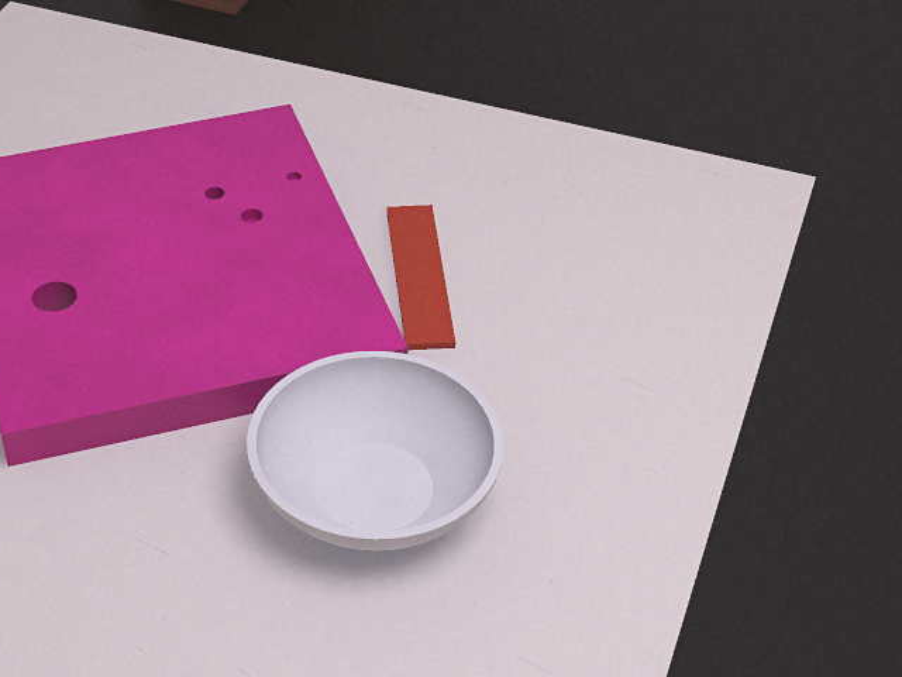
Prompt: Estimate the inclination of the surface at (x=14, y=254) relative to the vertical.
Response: 90 deg

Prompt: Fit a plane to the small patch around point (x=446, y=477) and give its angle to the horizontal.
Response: 35 deg

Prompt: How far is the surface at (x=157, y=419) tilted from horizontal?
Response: 90 deg

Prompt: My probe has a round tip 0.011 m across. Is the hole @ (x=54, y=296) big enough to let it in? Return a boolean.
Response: True

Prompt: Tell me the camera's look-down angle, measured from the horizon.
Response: 43 deg

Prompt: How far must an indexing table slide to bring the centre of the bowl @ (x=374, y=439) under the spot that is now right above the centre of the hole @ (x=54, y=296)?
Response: 0.163 m

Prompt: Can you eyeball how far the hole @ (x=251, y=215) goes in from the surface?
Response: 0.006 m

